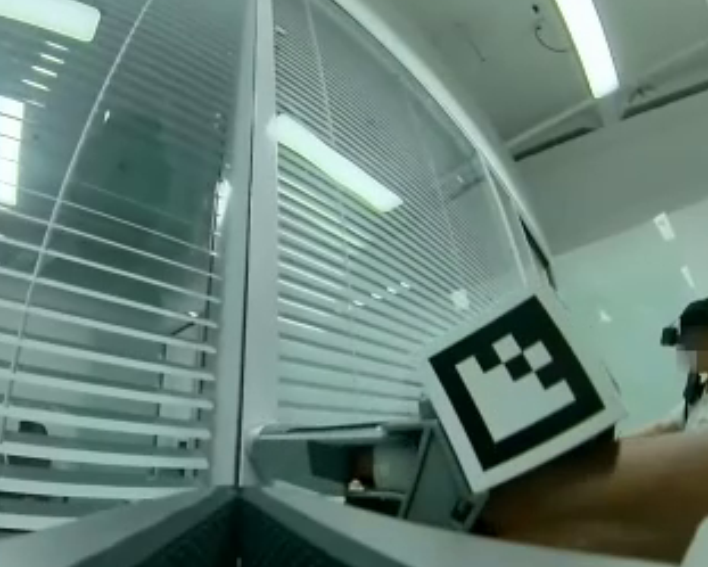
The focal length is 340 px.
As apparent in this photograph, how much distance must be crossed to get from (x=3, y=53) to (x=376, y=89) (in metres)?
0.782

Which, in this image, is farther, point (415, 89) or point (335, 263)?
point (415, 89)

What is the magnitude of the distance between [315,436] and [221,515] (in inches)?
4.54

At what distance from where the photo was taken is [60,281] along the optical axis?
17.9 cm

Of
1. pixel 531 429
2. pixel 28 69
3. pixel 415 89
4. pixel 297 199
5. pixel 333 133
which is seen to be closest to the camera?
pixel 531 429

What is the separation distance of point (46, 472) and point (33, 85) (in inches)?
12.85

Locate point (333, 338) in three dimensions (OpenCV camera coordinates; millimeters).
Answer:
(-21, 59, 374)

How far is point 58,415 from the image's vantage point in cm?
14.7

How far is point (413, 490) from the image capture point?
0.149m

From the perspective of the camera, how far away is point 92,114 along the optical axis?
0.233 m

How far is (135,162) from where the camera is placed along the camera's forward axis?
0.861 ft

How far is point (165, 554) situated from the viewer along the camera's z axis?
0.168 feet

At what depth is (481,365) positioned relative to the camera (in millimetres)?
149

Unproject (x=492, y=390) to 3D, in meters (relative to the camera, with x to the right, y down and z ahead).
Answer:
(0.059, 0.043, 0.143)

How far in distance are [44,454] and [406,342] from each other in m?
0.442

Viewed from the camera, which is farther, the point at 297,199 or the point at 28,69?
the point at 297,199

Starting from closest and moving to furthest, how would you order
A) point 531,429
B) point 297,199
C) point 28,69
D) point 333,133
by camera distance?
point 531,429 < point 28,69 < point 297,199 < point 333,133

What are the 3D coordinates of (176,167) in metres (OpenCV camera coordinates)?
(-0.164, -0.118, 0.296)

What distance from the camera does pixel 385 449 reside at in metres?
0.171

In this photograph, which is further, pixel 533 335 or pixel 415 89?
pixel 415 89

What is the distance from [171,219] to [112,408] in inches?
6.70

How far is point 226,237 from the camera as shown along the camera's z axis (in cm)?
30.6

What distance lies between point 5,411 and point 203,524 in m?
0.171
